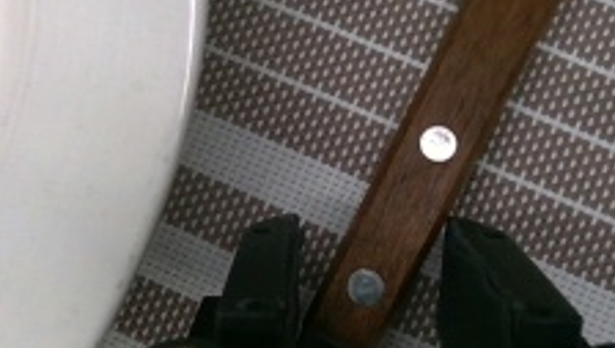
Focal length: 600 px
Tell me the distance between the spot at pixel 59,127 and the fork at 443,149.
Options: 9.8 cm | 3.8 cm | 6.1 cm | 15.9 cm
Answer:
6.1 cm
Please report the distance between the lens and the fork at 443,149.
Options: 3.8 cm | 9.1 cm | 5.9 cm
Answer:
9.1 cm
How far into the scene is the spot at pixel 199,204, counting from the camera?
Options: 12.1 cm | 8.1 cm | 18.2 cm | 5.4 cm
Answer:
12.1 cm
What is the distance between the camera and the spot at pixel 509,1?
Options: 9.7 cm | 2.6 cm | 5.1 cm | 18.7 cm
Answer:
9.7 cm
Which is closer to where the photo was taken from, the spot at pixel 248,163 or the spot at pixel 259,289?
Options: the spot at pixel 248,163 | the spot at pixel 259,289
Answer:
the spot at pixel 259,289
